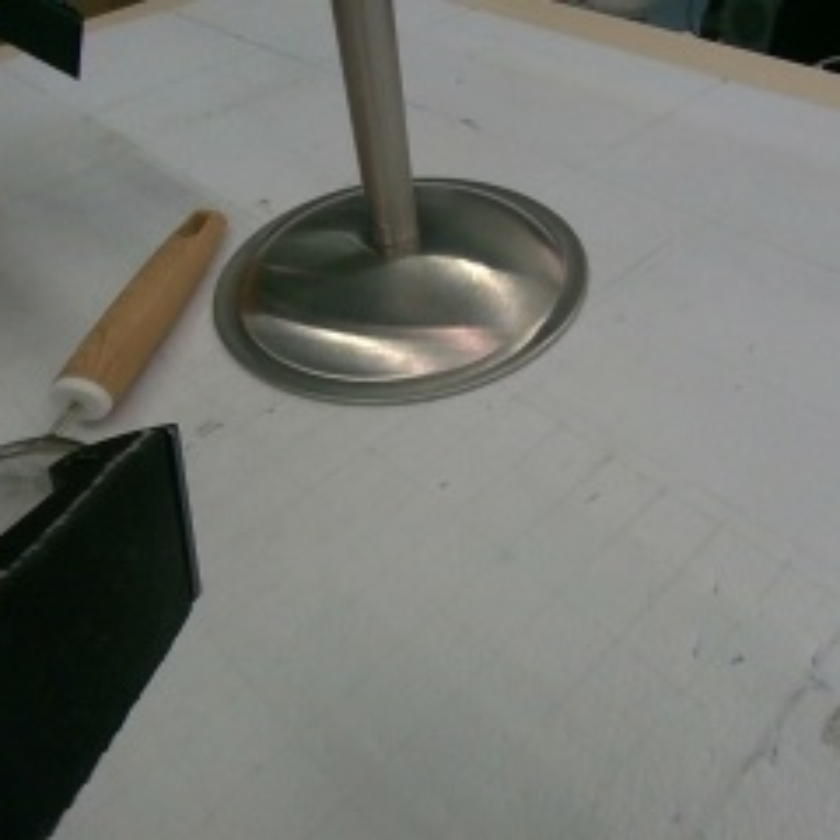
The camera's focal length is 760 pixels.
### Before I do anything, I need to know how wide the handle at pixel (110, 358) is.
Approx. 0.8 inches

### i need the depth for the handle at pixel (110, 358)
Approx. 10.1 inches

